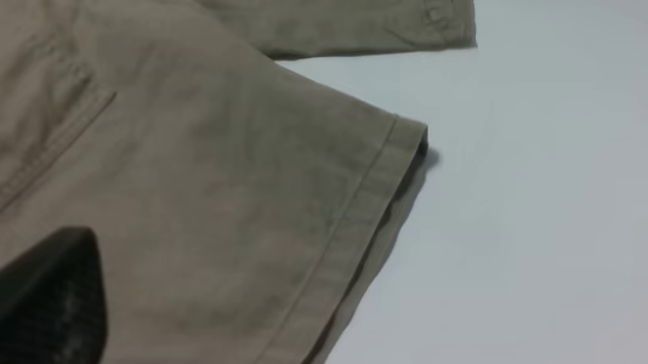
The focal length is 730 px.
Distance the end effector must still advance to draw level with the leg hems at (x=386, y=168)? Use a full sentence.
Moving straight along its axis, the tool tip reaches the level of the leg hems at (x=386, y=168) after 28.2 cm.
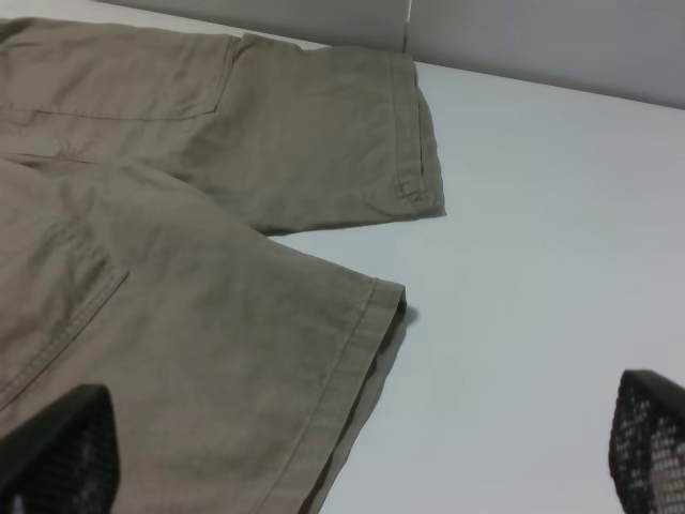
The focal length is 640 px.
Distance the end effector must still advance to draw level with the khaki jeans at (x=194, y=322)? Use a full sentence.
Moving straight along its axis, the tool tip reaches the level of the khaki jeans at (x=194, y=322) after 28.1 cm.
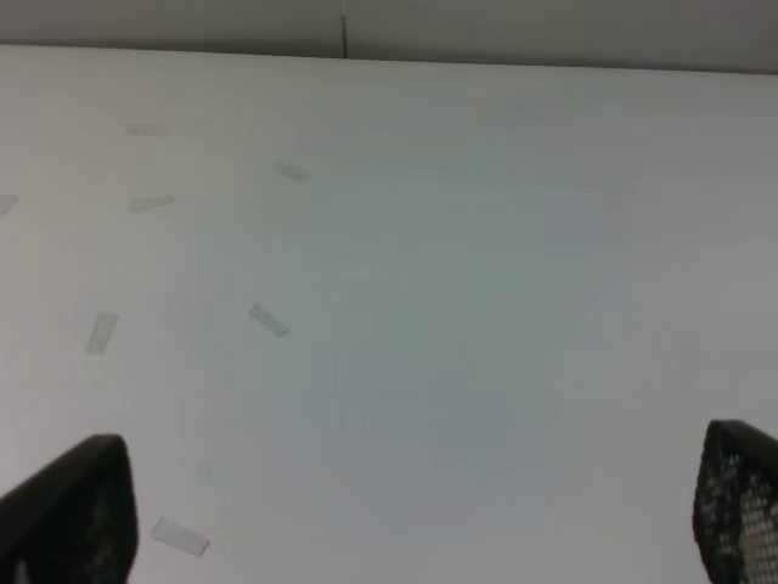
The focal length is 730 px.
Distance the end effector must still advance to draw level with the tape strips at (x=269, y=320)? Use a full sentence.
Moving straight along its axis, the tool tip reaches the level of the tape strips at (x=269, y=320) after 32.4 cm.
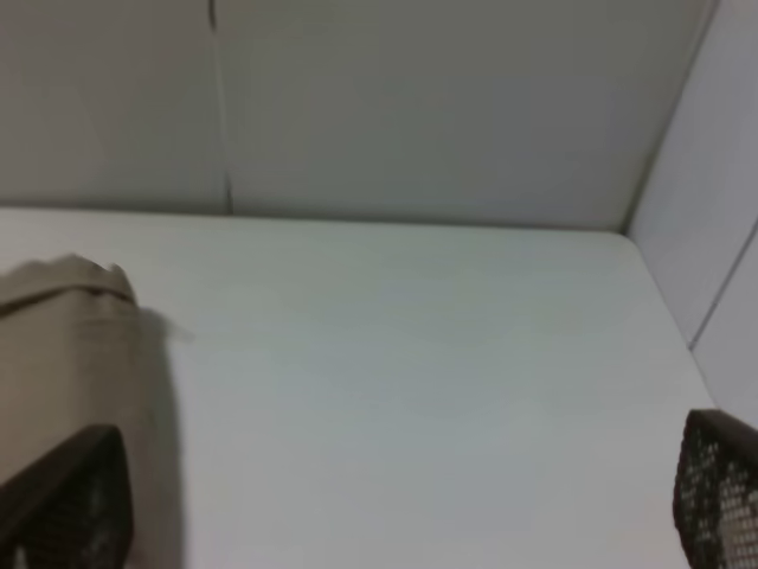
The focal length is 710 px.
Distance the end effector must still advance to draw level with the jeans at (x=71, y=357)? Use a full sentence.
Moving straight along its axis, the tool tip reaches the level of the jeans at (x=71, y=357) after 32.7 cm.
